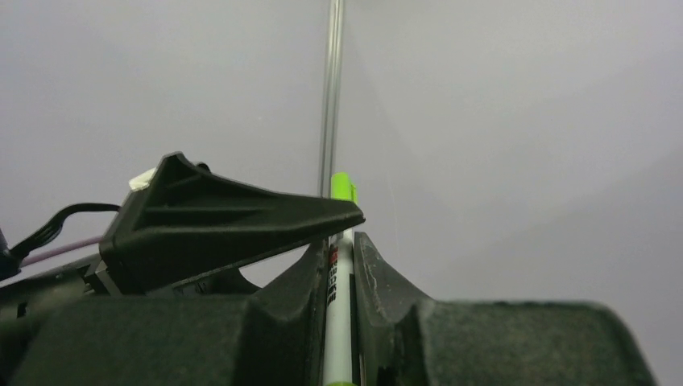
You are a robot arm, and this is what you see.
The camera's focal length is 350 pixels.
what is distance between point x=345, y=59 and point x=184, y=123
I need it in m. Number only.
0.449
Let me know the depth of point x=180, y=234. I need it in m. Number only.
0.117
How far back from the lens is point x=345, y=59? I need it in m. Number only.
0.898
Depth estimate for point x=605, y=279, please. I need it in m. Number only.
0.579
How far is point x=418, y=37 from where the picture was taken? I need it in m. Number only.
0.771
How much depth separates point x=184, y=123 from point x=423, y=140? I need it in m. Number only.
0.126
what depth is point x=21, y=84 at
I need it in m. Number only.
0.480
